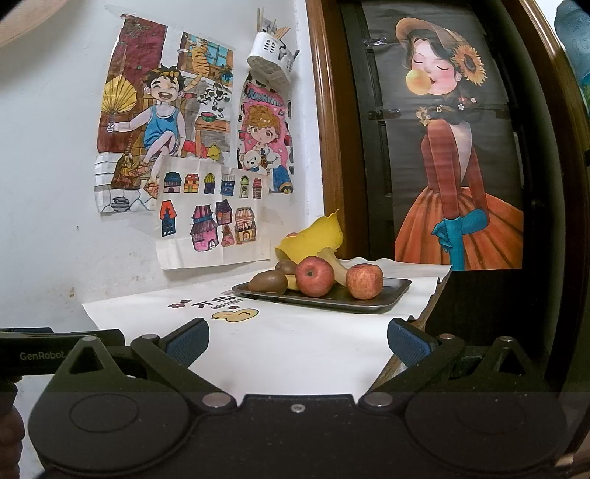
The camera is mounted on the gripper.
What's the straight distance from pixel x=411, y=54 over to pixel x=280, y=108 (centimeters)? about 70.6 centimeters
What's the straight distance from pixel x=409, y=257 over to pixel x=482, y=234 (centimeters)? about 33.4 centimeters
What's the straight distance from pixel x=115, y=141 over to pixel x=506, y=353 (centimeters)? about 63.3 centimeters
